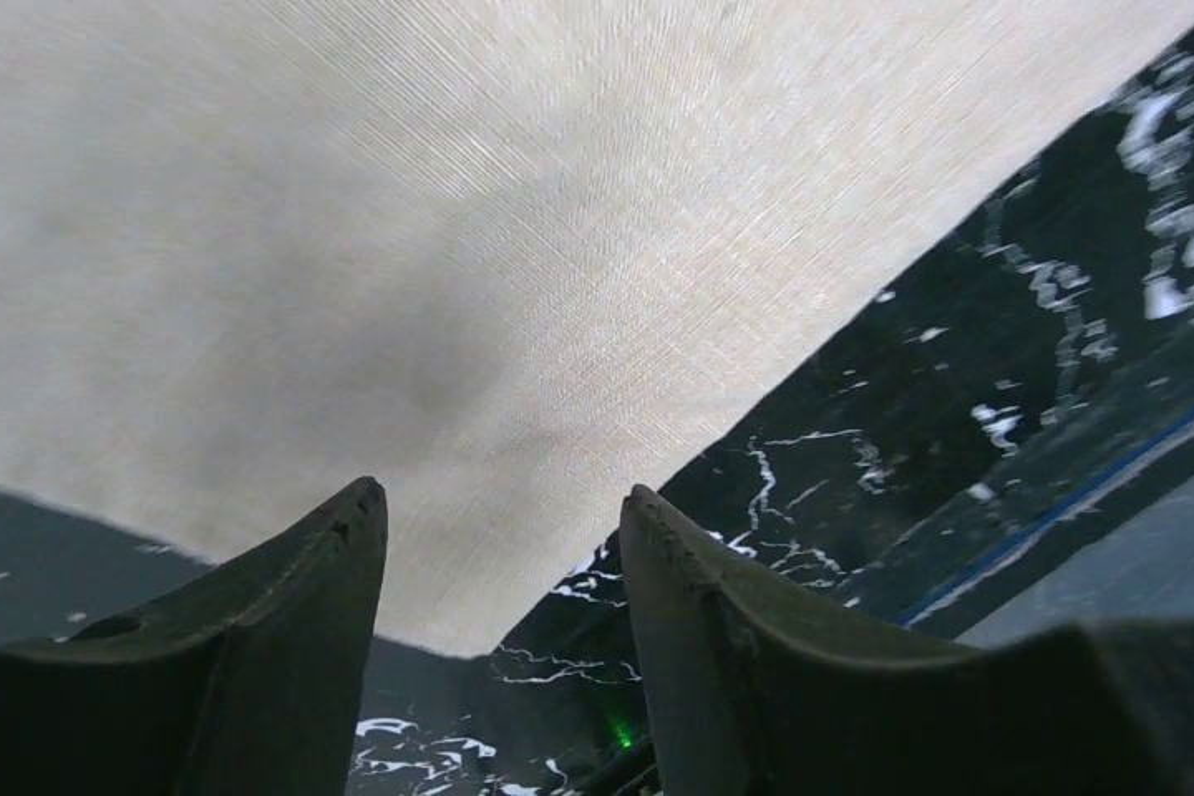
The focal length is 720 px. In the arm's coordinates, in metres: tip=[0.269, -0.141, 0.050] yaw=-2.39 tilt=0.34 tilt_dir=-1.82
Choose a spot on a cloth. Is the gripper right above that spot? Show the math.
Cloth: pixel (262, 249)
Where the gripper would land: (457, 382)
Offset right in the picture ~ -0.037 m
Offset up in the picture ~ 0.042 m
Picture right, in the arm's axes = (cos(yaw), sin(yaw)) = (cos(-2.39), sin(-2.39)) = (-0.731, -0.683)
Picture up, in the arm's axes = (-sin(yaw), cos(yaw)) = (0.683, -0.731)
Move = offset right * picture right + offset up * picture up = -0.037 * (-0.731, -0.683) + 0.042 * (0.683, -0.731) = (0.056, -0.005) m
Goal = tip + move = (0.269, -0.141) + (0.056, -0.005) = (0.325, -0.146) m
Length of the move = sqrt(0.056**2 + (-0.005)**2) = 0.056 m
Lined up (within 0.02 m)? 0.056 >= 0.02, so no
